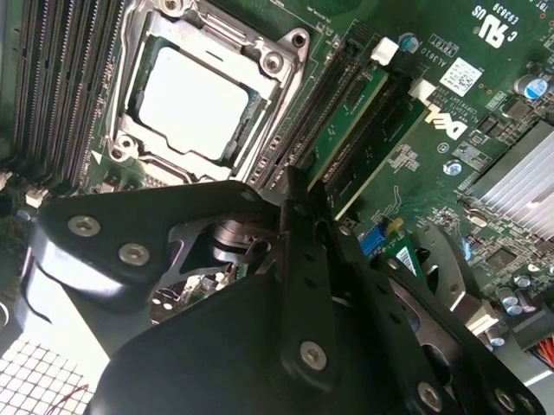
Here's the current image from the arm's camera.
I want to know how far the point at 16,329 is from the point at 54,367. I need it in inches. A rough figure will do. 7
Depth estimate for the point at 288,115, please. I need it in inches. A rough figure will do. 6
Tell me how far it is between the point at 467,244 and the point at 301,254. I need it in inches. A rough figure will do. 4
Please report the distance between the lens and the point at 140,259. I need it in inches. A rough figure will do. 3
